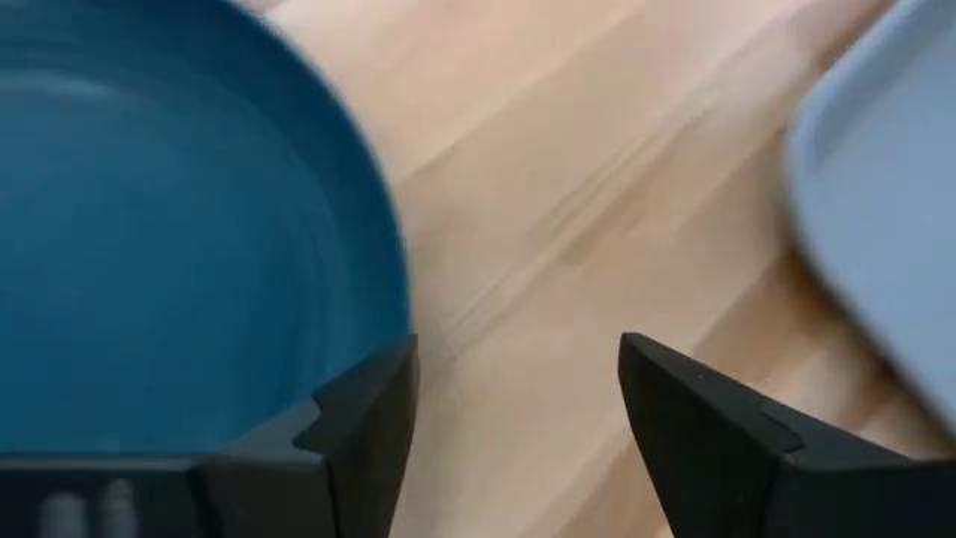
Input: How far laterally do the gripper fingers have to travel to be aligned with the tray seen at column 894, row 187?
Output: About 215 mm to the right, I think.
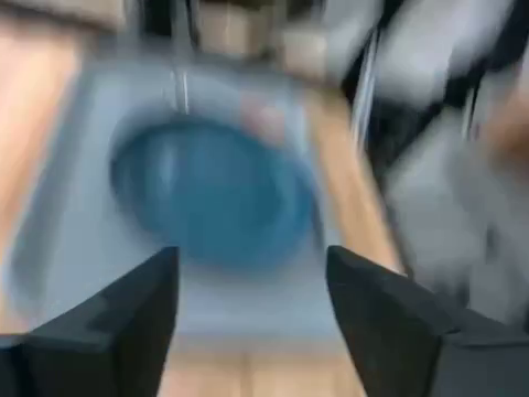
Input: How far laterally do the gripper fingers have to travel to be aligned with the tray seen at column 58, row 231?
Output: About 189 mm to the left, I think.
